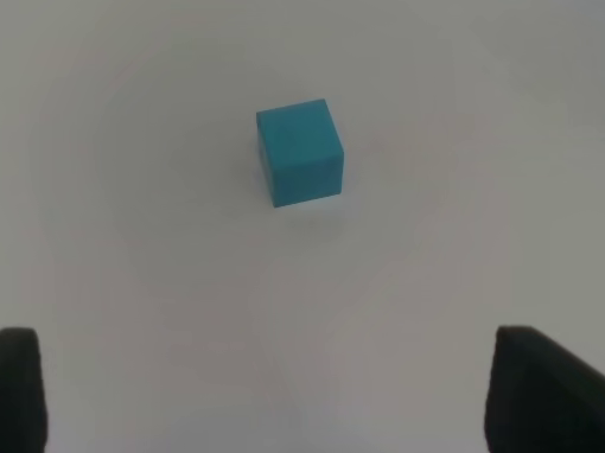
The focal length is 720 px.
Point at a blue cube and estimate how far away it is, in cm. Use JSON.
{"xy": [300, 153], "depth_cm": 38.3}
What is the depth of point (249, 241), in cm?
40.1
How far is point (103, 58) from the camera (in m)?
0.491
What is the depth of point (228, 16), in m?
0.507
